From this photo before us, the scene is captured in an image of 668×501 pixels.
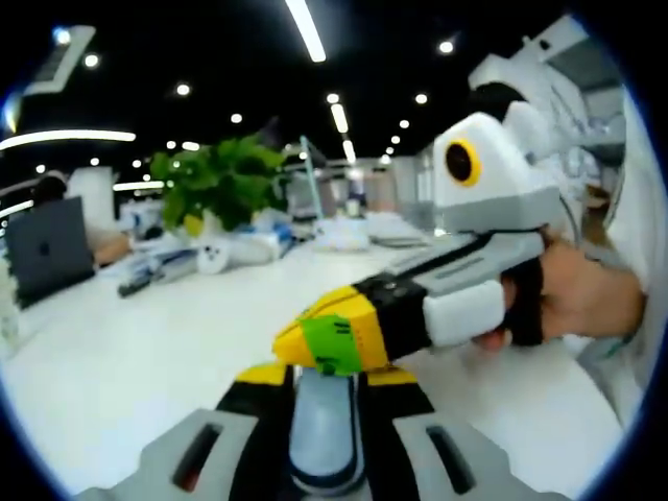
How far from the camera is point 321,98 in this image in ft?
10.677

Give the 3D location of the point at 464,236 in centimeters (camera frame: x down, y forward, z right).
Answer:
(-1.4, 12.0, 8.3)

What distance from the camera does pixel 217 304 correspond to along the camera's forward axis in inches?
9.10

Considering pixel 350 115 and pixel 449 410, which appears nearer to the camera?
pixel 449 410

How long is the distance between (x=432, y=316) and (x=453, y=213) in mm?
84

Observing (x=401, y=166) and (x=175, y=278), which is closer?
(x=175, y=278)

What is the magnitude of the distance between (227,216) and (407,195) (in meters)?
6.068

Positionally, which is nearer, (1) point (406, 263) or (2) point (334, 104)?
(1) point (406, 263)

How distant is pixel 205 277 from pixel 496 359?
15.64 inches

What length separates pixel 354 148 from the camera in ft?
17.788

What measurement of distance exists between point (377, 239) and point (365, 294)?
40.3 cm

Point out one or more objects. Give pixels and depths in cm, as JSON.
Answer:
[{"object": "potted plant", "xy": [214, 183], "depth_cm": 31.6}]

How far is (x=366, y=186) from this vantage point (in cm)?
603.2

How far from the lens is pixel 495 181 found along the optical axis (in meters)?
0.083

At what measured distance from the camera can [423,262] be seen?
0.369ft

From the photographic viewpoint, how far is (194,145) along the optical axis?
4084mm

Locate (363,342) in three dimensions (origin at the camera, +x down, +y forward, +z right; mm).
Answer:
(31, 78, 12)

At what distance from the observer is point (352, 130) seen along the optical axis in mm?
4662
